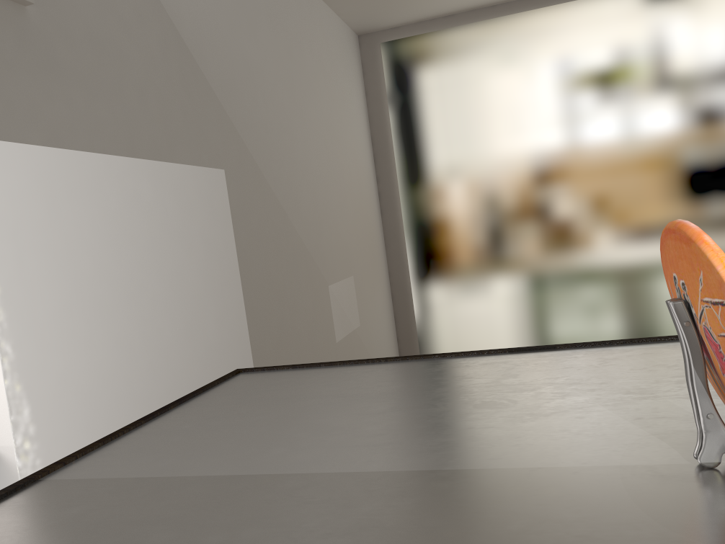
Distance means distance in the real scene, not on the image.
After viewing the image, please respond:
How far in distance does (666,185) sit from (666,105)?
0.50 meters

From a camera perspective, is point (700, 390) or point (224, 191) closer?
point (700, 390)

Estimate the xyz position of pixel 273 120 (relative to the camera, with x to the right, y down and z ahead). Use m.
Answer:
(-0.39, -0.67, 2.82)

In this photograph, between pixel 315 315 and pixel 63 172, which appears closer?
pixel 63 172

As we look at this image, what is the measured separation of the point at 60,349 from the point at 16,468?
0.27 meters

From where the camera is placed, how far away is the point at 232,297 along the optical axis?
2264 mm

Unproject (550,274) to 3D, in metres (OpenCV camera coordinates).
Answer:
(1.25, 0.02, 4.27)

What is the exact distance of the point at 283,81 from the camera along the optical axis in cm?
299

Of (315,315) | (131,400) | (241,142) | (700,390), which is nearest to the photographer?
(700,390)

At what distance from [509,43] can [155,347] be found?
11.0ft

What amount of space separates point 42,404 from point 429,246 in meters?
3.33

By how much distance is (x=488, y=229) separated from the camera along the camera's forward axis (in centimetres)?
434

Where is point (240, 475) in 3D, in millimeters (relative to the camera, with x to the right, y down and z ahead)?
(-117, 195, 611)

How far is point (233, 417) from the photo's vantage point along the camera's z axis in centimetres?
84

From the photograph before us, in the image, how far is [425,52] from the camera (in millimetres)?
4355

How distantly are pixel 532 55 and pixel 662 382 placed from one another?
3846 millimetres

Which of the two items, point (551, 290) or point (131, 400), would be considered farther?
point (551, 290)

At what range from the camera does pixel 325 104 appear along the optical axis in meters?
3.57

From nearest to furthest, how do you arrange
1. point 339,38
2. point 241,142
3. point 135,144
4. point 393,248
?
point 135,144 < point 241,142 < point 339,38 < point 393,248

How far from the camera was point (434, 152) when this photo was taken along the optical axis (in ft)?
14.4

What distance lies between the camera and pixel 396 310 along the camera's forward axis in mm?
4588

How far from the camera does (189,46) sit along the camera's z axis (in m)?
2.17

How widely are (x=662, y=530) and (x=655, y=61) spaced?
4.20 meters
